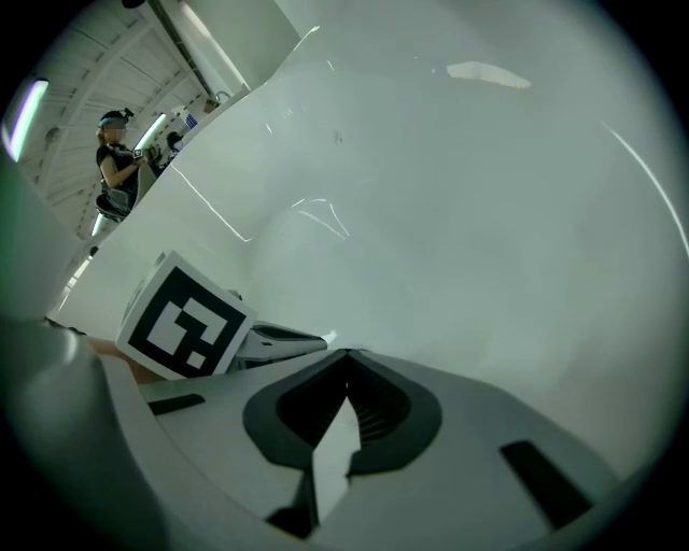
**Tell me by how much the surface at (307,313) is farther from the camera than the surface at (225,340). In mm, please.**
approximately 296 millimeters

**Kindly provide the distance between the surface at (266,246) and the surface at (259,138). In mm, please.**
approximately 447 millimeters

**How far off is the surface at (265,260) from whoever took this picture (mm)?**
approximately 525 millimeters

